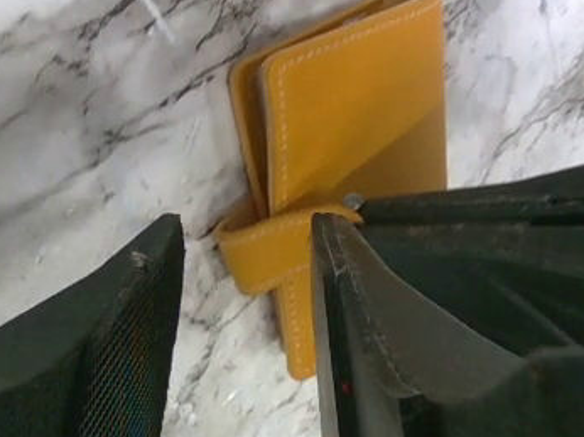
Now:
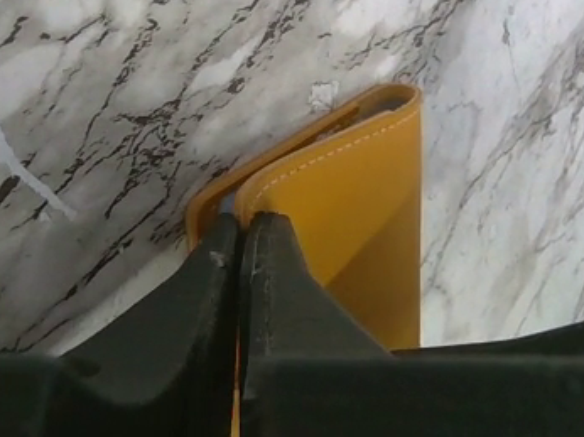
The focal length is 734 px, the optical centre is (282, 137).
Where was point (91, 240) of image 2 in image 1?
[183, 65]
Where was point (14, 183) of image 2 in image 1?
out of view
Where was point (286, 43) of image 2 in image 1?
out of view
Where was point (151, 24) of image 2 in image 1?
out of view
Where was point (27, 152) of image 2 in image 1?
out of view
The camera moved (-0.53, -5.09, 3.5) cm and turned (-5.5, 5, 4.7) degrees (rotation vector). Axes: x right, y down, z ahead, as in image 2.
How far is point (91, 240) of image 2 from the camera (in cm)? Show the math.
Same point in image 1: (183, 65)
Lens distortion: small
With the camera's turn undone = (183, 65) rotated by (5.5, -5, -4.7) degrees = (106, 3)
Parallax in y = 3 - 240 = -237 px
Pixels from centre = 3 - 137 = -134 px
Depth = (focal length × move down - pixels from centre × move ahead) / parallax = (734 × (-5.09) - (-134) × 3.5) / (-237) = (-3736.06 - (-469)) / (-237) = -3267.06 / (-237) = 13.8 cm
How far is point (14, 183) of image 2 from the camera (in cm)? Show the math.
Same point in image 1: out of view, so can't triangulate
Depth by eye ≈ 12.2 cm
